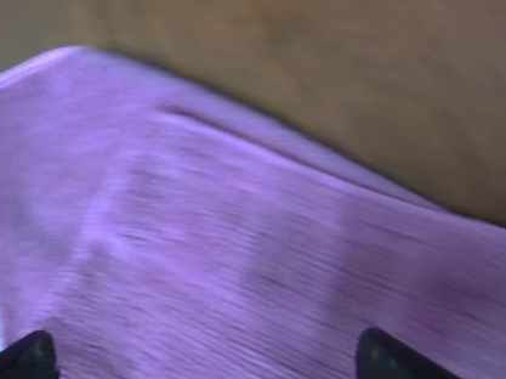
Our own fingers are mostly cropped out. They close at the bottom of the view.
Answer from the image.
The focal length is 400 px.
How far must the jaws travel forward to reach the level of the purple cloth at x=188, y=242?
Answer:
Looks like 8.2 centimetres.
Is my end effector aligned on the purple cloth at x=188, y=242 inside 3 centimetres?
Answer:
yep
